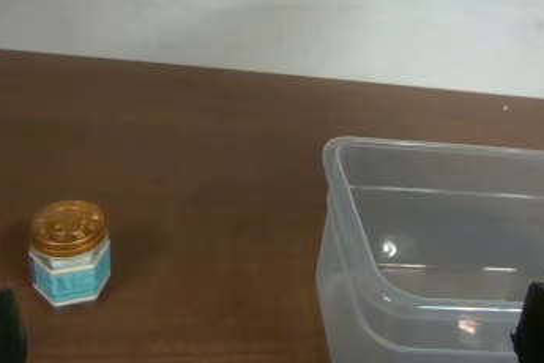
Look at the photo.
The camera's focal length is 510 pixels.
<question>For a person standing where the camera is and facing the same way, which hand, left or right, is nearer to the container at (461,223)?</question>
<answer>right</answer>
<question>From the middle of the image, which direction, left or right, should a sideways sweep go so that it meets the jar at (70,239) on its way to the border?</question>
<answer>left</answer>
<question>Measured horizontally, which side edge of the photo is a longer distance from the container at (461,223): right or left?</question>
<answer>left</answer>
